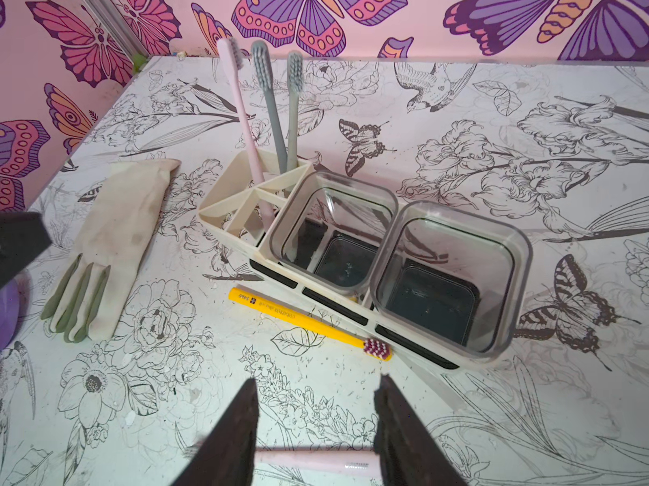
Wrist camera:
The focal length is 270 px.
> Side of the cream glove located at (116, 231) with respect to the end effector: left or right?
It's left for the cream glove located at (116, 231).
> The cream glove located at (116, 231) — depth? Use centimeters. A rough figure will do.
I'd say 37 centimetres.
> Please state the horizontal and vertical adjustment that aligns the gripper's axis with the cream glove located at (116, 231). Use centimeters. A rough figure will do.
Shift 27 centimetres to the left and 7 centimetres down.
